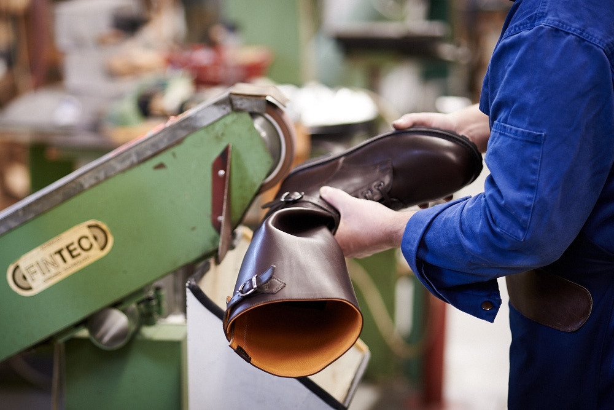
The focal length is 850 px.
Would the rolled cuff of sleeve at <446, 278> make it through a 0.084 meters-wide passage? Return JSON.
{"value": false}
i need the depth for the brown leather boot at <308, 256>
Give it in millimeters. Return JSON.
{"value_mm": 854}
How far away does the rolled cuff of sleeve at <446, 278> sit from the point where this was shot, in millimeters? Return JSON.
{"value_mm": 909}
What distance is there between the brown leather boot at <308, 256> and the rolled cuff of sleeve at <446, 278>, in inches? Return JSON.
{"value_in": 6.3}
